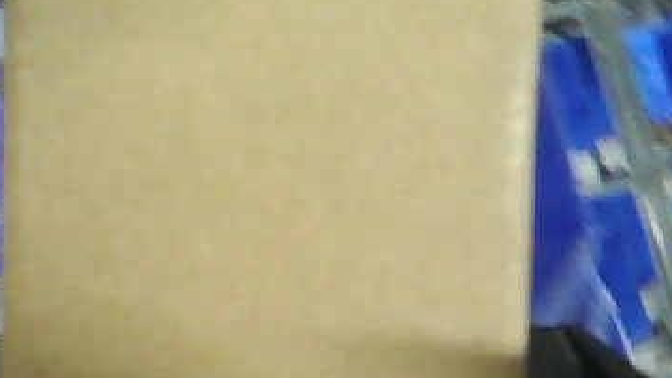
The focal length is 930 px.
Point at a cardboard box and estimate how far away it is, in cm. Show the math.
Position in the image: (266, 94)
Opposite edges: (4, 169), (531, 169)
Size in pixels = 531 - 4 = 527 px
True size ≈ 5.5 cm
Depth = focal length × true size / size in pixels = 930 × 5.5 / 527 = 9.7 cm
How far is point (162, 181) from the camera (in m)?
0.10
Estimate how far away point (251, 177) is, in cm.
9.7
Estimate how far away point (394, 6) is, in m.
0.10
